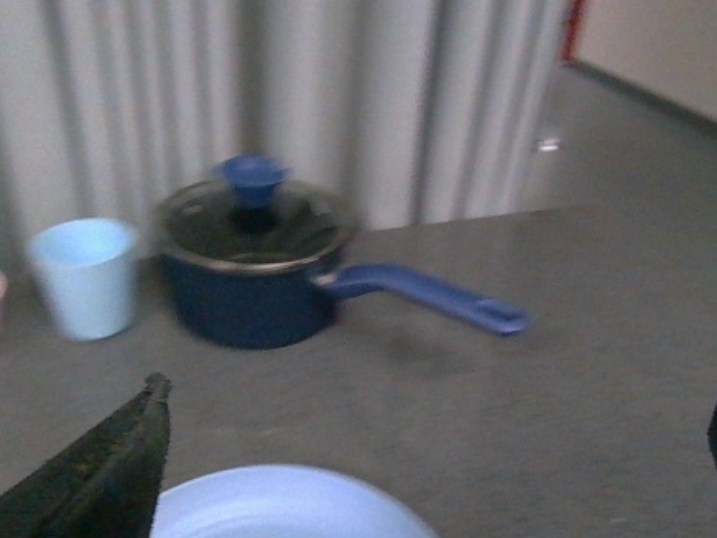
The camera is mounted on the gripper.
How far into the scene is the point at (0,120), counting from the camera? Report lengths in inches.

22 in.

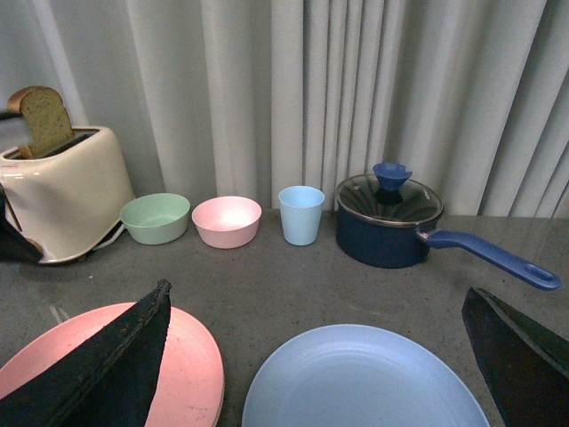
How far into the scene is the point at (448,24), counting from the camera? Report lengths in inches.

21 in.

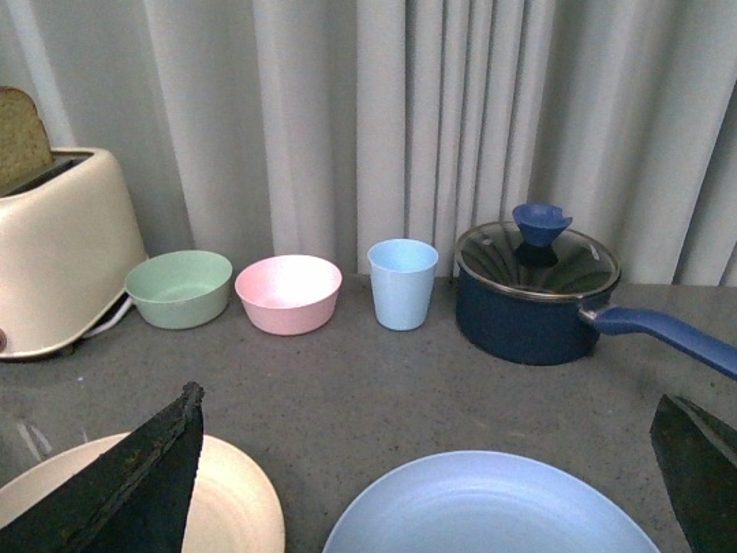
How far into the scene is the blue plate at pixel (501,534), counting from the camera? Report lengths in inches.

15 in.

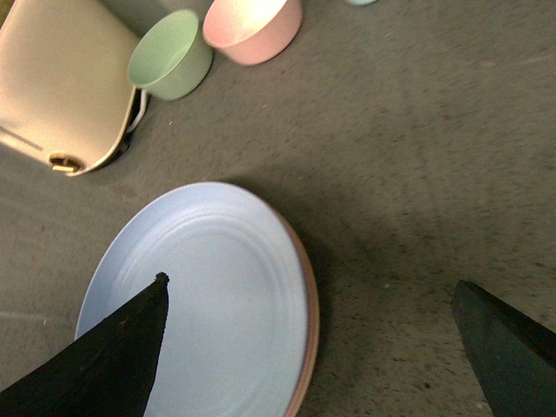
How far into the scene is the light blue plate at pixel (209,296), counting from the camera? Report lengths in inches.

11 in.

